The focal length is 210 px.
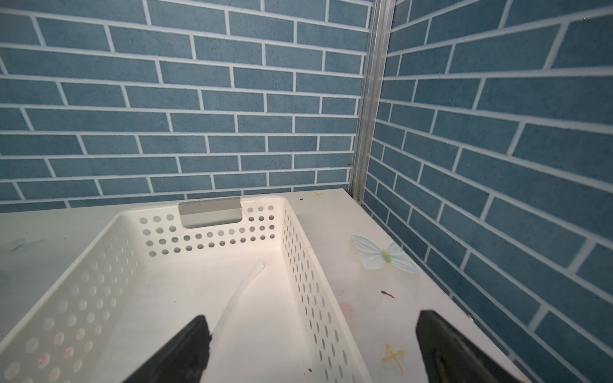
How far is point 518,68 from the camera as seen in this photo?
25.4cm

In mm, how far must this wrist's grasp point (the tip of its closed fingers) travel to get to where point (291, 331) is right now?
168

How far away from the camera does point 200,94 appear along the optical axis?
0.431m

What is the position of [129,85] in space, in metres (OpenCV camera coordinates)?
(-0.337, -0.198, 0.402)

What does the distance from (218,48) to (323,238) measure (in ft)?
1.270

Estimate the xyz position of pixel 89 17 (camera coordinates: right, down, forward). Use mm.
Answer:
(-361, -278, 354)

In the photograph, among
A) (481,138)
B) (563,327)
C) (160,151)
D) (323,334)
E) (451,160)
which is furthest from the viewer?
(160,151)

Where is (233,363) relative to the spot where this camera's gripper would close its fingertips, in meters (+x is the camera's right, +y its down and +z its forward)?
(-0.074, 0.098, 0.112)

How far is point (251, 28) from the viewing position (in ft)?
1.331

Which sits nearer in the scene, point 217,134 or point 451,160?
point 451,160

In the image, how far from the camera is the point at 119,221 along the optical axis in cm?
26.9

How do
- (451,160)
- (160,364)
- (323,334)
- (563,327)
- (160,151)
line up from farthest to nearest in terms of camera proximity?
(160,151) > (451,160) > (563,327) > (323,334) > (160,364)

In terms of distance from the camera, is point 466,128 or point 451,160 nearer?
point 466,128

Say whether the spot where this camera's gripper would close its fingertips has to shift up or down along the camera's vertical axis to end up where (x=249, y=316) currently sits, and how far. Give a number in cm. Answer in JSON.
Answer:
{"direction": "down", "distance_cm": 7.7}

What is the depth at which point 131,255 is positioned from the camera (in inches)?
10.93

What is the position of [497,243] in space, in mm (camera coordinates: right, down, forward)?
(251, 56, 287)

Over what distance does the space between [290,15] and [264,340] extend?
50.1 cm

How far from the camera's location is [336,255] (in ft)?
1.153

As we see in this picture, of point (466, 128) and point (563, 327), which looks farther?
point (466, 128)

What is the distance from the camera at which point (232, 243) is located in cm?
32.9

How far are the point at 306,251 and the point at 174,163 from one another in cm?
40.6

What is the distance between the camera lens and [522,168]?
0.843 feet

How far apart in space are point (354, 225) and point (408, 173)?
14.8 centimetres

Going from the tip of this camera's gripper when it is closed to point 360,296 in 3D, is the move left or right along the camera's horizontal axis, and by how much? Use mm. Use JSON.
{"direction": "right", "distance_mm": 67}

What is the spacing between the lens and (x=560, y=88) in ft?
0.728

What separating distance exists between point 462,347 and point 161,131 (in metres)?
0.545

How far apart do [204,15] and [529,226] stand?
0.574m
